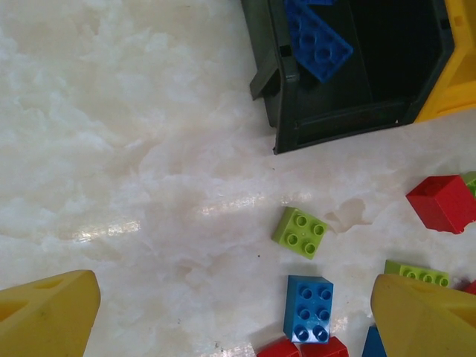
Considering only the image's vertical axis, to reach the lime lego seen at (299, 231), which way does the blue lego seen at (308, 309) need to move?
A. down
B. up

B

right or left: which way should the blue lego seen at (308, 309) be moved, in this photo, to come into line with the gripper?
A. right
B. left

B

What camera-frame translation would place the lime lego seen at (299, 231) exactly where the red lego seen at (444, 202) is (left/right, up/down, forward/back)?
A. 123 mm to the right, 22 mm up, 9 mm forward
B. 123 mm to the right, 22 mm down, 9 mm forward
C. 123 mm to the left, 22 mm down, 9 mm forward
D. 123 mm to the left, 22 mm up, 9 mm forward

A

